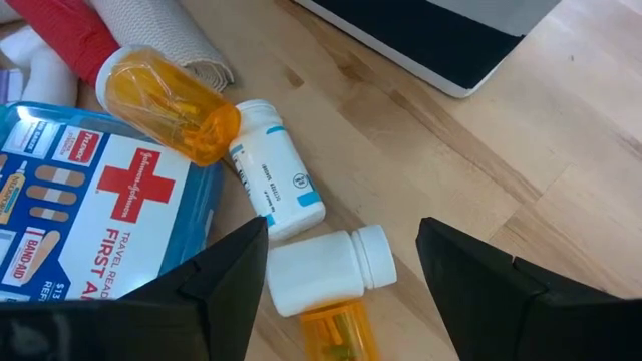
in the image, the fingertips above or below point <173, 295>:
Above.
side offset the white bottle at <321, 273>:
Left by 1 centimeter.
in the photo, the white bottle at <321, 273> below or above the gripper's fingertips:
Below.
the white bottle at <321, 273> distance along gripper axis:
6 centimeters.
